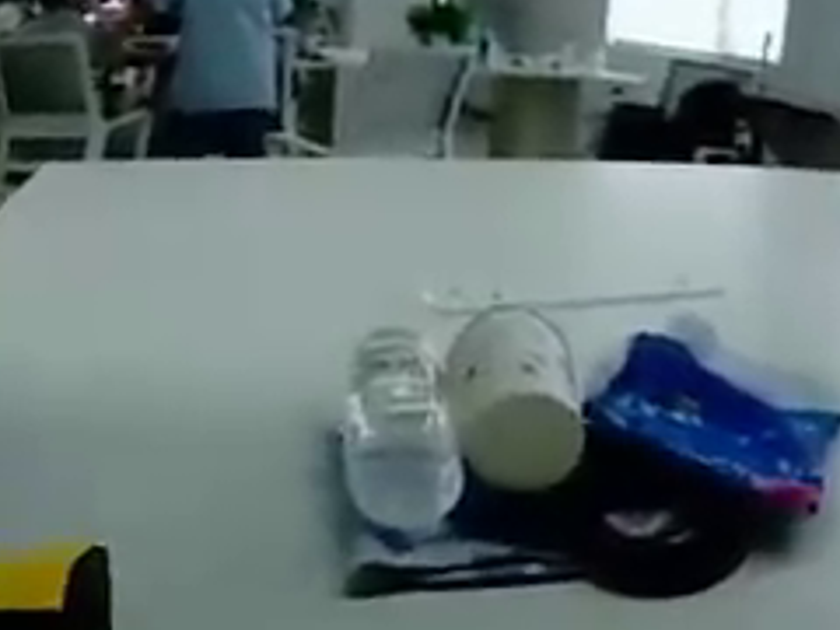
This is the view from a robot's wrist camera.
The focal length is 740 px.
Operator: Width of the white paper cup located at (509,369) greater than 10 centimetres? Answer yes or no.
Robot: no
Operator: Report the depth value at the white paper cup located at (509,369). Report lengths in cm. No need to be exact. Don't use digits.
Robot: thirty-three centimetres
